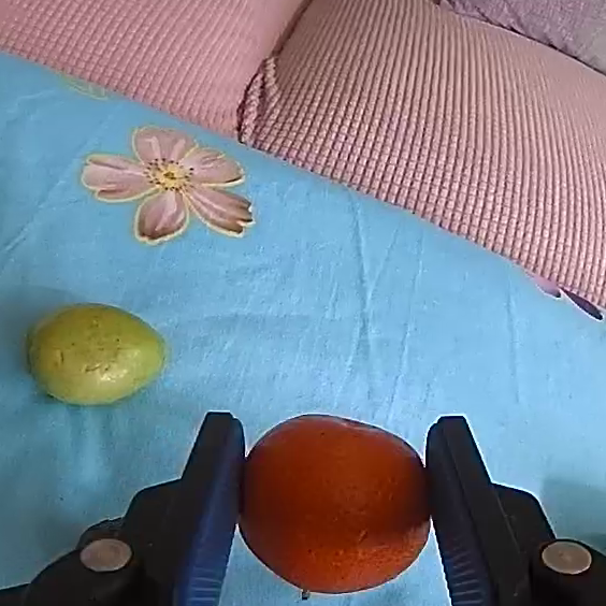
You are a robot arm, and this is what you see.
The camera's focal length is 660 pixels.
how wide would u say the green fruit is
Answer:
Somewhere near 3.7 cm.
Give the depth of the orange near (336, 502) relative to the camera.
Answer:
The depth is 10.6 cm.
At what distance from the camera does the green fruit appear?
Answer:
I'd estimate 22.3 cm.
